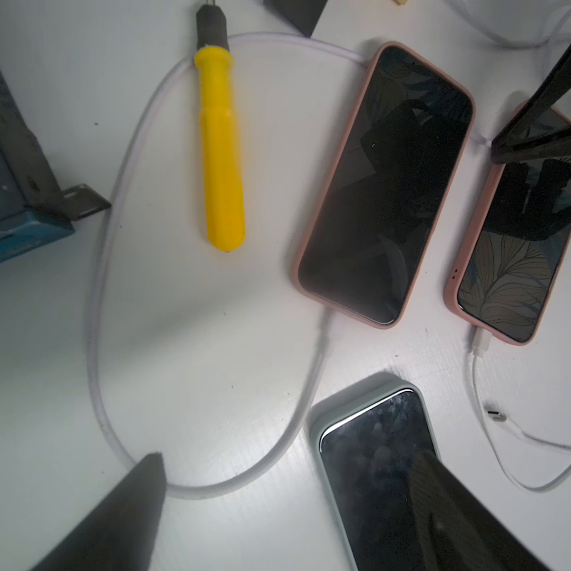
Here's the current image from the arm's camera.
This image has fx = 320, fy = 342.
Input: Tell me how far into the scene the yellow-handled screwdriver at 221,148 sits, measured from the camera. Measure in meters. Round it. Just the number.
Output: 0.16
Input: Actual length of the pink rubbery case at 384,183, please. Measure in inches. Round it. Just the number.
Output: 6
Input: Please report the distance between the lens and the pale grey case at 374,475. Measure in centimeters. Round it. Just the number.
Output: 19
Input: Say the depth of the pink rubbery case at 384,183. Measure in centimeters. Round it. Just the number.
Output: 19
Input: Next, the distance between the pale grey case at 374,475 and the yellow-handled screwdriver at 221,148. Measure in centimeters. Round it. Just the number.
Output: 19
